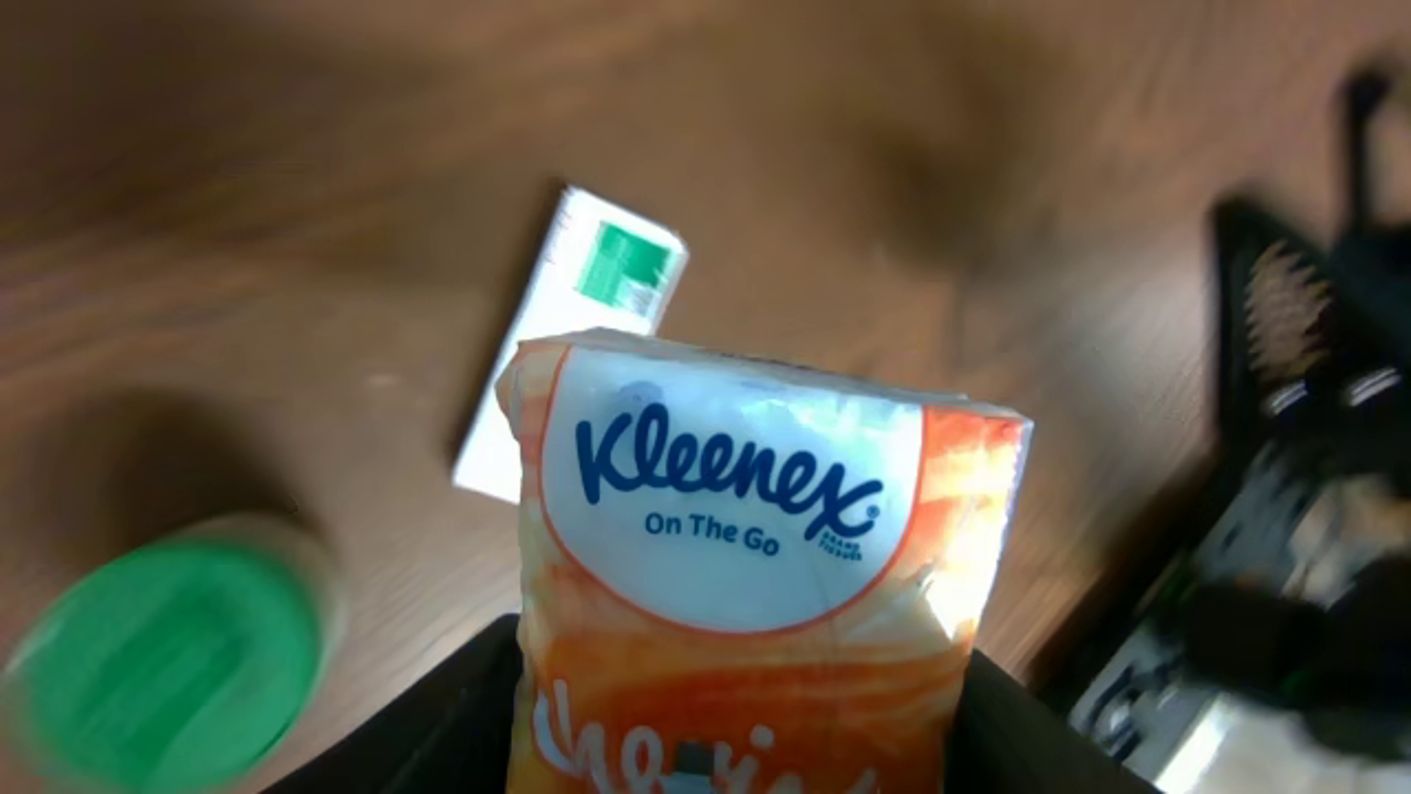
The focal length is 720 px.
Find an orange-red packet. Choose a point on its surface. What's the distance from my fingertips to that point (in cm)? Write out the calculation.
Where the fingertips would meet: pixel (704, 650), depth ≈ 9.5 cm
Orange-red packet: pixel (766, 499), depth ≈ 6.7 cm
Forward = object depth - fingertip depth = 6.7 - 9.5 = -2.8 cm
Right of the fingertips ≈ 0.6 cm
Down from the fingertips ≈ -2.4 cm
Straight-line distance = √(forward² + right² + down²) = √((-2.8)² + 0.6² + (-2.4)²) = 3.7 cm
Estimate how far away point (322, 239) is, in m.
0.273
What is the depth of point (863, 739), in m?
0.069
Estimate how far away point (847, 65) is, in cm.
36.5
